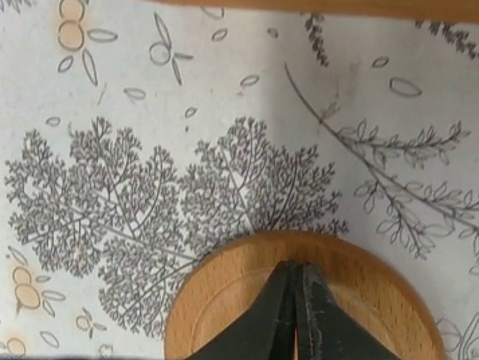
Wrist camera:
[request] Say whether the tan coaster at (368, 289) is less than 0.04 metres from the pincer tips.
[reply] yes
